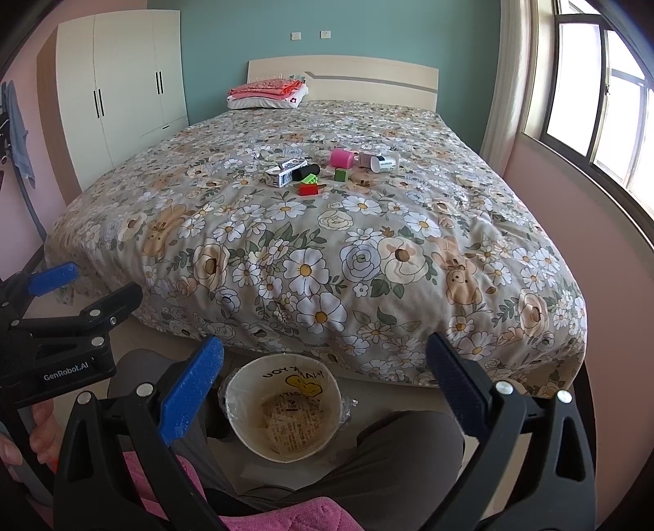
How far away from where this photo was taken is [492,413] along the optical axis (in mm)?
60

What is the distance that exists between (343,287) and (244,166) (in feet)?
1.753

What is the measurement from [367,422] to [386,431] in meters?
0.416

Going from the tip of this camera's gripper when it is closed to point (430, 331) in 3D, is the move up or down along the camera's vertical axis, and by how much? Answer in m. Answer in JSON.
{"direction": "down", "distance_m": 0.066}

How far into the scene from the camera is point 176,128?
2183mm

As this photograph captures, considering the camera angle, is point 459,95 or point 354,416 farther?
point 459,95

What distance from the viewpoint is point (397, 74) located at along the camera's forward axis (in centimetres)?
166.0

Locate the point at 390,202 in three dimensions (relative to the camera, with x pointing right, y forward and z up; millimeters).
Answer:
(146, 524, 144)

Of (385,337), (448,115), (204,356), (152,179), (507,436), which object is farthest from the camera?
(448,115)

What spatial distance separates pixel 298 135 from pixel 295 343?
860 mm

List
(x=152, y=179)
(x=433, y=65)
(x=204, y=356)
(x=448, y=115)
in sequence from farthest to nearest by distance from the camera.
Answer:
(x=448, y=115) → (x=433, y=65) → (x=152, y=179) → (x=204, y=356)

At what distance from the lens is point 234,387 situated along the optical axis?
492mm

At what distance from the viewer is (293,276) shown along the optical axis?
39.8 centimetres

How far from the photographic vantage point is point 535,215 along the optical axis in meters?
1.223

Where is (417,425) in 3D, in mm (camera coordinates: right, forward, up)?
(138, 301, -234)

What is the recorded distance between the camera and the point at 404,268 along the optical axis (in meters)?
0.382

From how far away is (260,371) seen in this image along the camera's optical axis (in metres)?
0.556

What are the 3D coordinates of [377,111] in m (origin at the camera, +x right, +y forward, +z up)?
(0.416, 1.647, 1.214)

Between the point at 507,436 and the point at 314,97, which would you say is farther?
the point at 314,97

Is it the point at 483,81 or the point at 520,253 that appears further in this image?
the point at 483,81

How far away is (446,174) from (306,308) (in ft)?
2.079

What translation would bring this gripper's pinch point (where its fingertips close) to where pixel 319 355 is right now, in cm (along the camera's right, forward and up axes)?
(-1.3, 39.9, -15.7)

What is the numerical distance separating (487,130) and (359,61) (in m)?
1.296

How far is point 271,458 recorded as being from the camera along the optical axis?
1.204 feet

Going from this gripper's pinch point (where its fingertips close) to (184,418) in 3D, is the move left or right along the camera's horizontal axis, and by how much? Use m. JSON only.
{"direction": "left", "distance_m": 0.052}

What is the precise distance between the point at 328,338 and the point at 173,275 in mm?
320

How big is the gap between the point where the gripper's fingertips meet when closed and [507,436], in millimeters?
100
